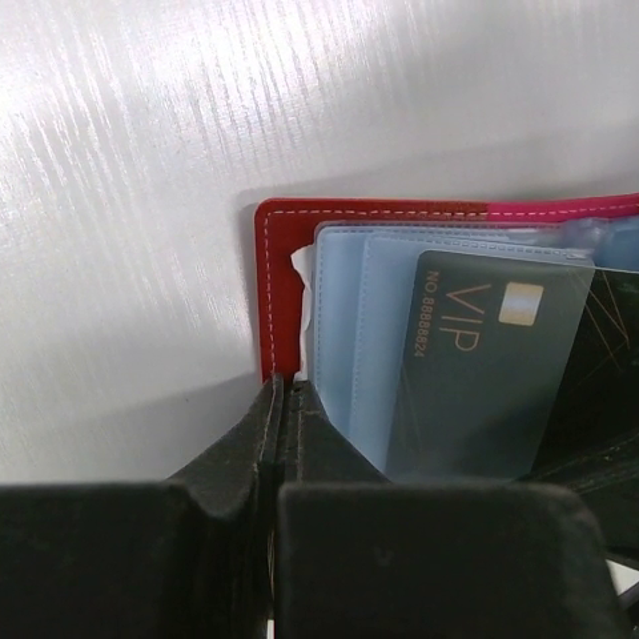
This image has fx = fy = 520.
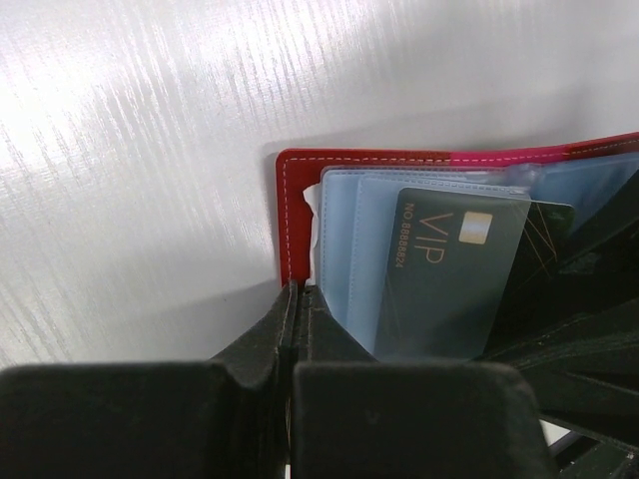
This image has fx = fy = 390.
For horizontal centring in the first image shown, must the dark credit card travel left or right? left
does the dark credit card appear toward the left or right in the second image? right
